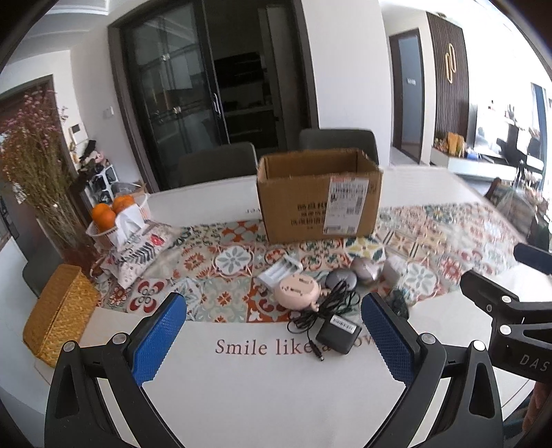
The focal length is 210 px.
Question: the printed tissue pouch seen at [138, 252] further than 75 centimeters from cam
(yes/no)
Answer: No.

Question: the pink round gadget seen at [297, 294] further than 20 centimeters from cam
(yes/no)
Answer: Yes.

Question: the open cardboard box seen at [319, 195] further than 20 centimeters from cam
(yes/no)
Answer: Yes.

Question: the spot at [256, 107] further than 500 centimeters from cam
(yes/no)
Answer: No.

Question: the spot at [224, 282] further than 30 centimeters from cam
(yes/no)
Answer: Yes.

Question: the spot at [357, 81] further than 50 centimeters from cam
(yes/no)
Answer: Yes.

